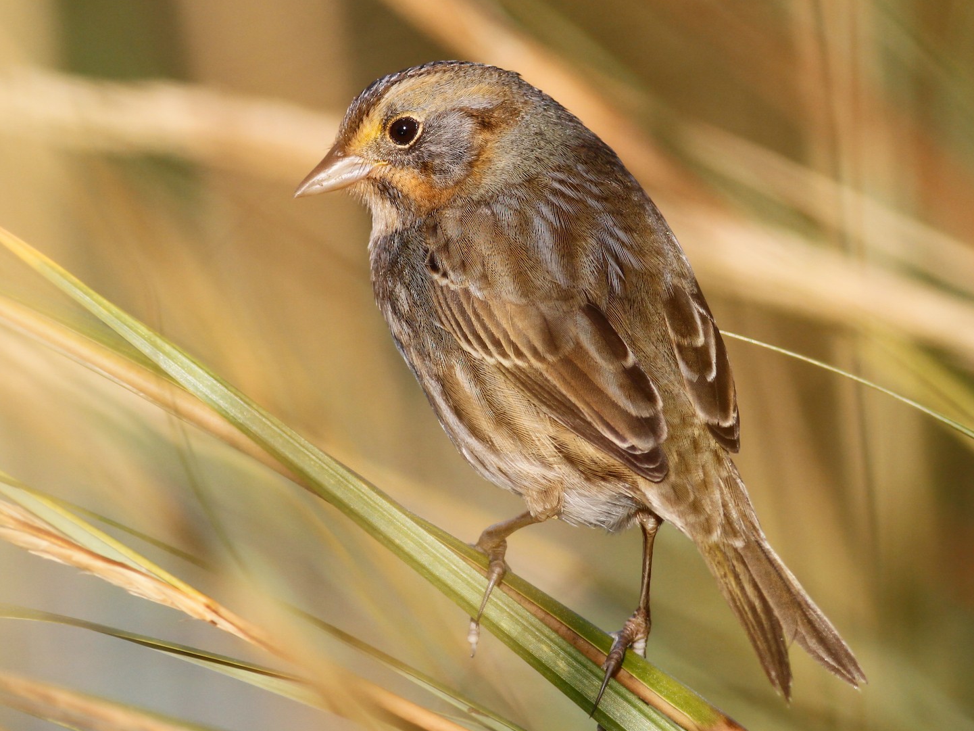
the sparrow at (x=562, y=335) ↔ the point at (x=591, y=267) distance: 1.3 centimeters
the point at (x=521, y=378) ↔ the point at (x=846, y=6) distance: 8.4 centimeters
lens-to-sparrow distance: 25.4 centimeters
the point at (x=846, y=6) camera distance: 27.5 centimeters
